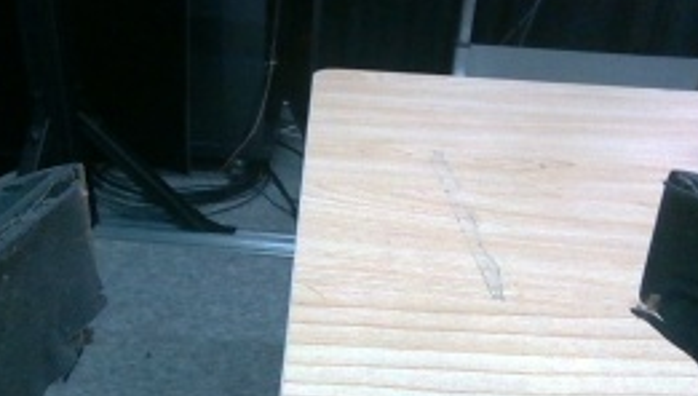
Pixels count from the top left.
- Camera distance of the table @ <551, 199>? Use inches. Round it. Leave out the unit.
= 14
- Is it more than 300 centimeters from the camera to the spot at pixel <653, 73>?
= No
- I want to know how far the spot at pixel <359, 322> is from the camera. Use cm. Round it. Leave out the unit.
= 24
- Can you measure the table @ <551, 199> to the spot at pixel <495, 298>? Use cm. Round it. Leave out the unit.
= 11
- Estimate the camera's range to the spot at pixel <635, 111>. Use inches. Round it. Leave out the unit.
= 19
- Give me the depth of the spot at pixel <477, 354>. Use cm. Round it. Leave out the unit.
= 23
